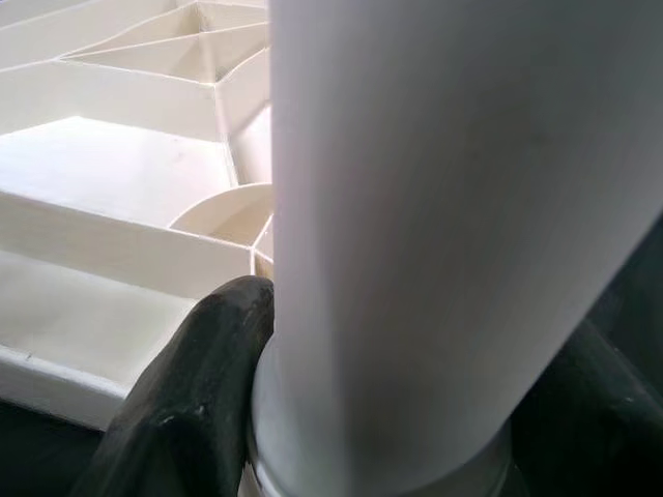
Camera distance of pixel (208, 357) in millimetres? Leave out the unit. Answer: 61
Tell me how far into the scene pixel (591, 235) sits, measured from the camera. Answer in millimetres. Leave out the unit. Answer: 53
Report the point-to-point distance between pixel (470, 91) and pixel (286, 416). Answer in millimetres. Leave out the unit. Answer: 50
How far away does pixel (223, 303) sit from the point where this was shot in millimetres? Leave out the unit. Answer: 70
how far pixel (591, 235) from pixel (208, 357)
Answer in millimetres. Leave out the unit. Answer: 54
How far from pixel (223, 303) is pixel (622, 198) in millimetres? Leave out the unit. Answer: 59
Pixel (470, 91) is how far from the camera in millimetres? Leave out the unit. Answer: 44
